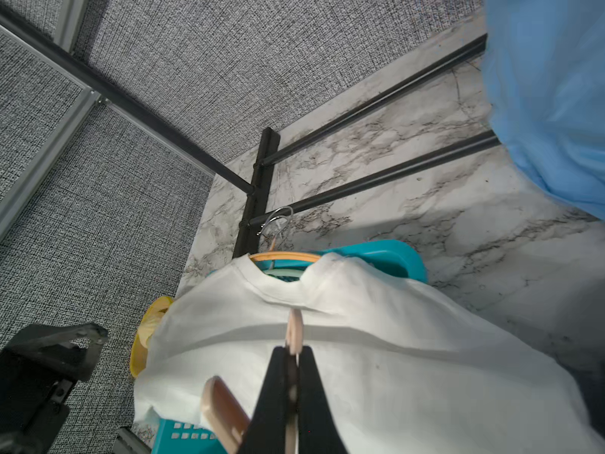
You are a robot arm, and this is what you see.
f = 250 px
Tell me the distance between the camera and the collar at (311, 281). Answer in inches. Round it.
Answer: about 10 in
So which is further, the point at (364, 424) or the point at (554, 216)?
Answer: the point at (554, 216)
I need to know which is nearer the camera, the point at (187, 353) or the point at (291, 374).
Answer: the point at (291, 374)
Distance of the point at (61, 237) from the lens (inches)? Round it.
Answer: about 23 in
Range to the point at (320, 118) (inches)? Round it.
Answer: about 24 in
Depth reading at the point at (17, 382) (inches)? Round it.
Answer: about 7 in
